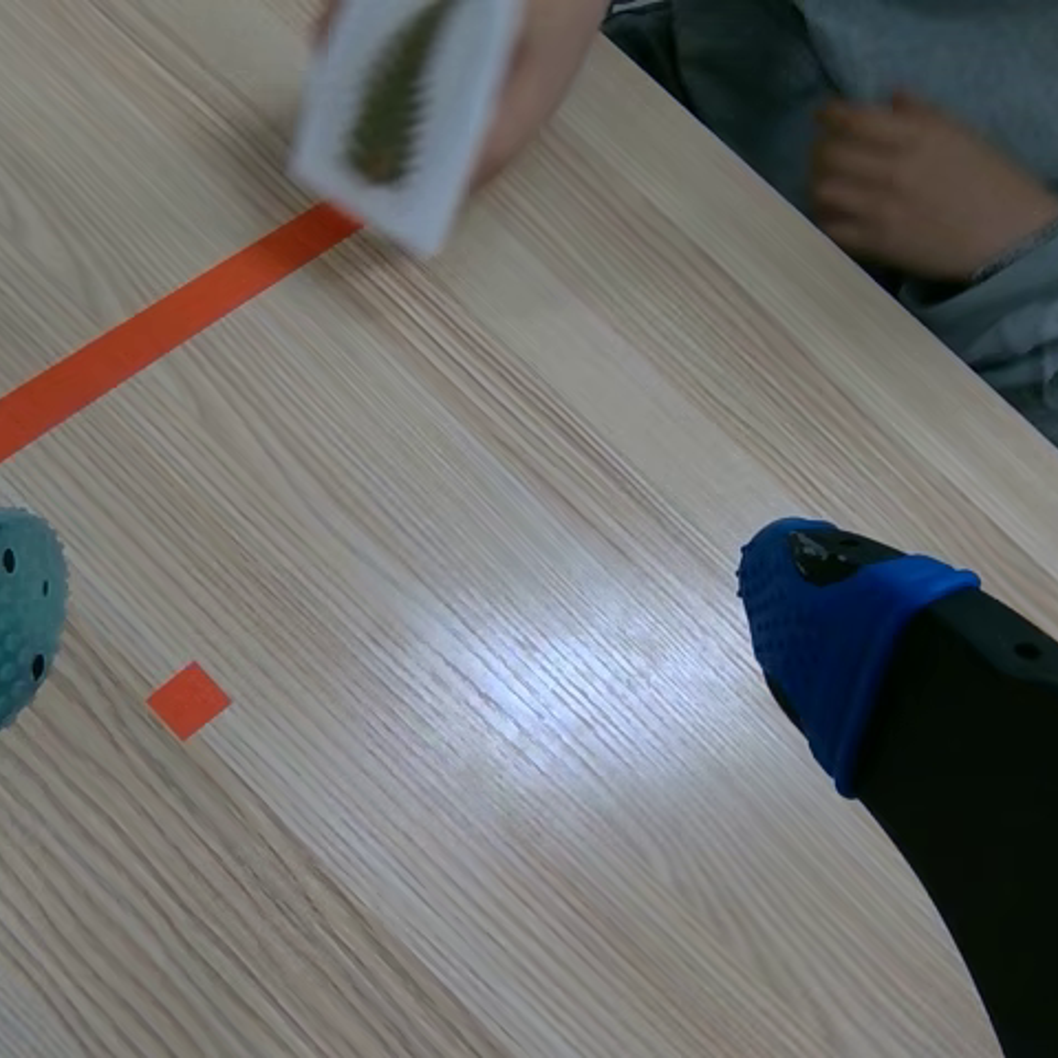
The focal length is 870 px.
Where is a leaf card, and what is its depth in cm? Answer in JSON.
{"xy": [400, 100], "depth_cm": 31.1}
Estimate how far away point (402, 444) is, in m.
0.348
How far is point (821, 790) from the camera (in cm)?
34.2
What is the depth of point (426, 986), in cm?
27.6
